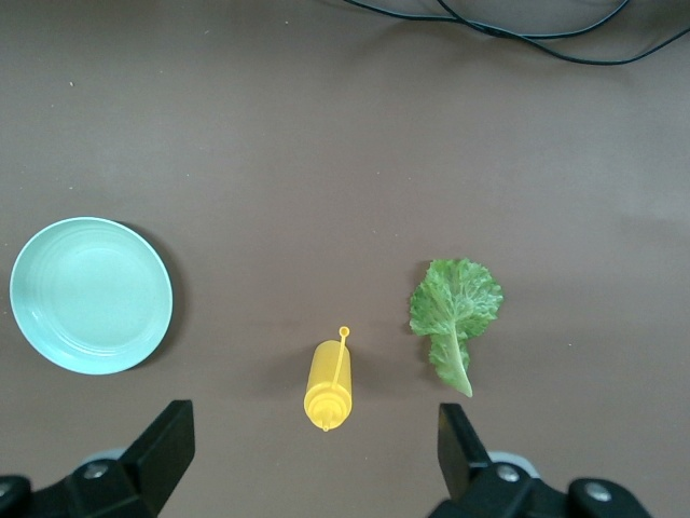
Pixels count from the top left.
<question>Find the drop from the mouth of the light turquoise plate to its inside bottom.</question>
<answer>18 mm</answer>
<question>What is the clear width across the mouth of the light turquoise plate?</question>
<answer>187 mm</answer>
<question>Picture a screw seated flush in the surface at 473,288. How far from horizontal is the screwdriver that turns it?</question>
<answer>77 deg</answer>
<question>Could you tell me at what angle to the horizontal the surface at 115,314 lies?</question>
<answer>1 deg</answer>
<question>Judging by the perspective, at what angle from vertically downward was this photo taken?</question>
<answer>7 deg</answer>
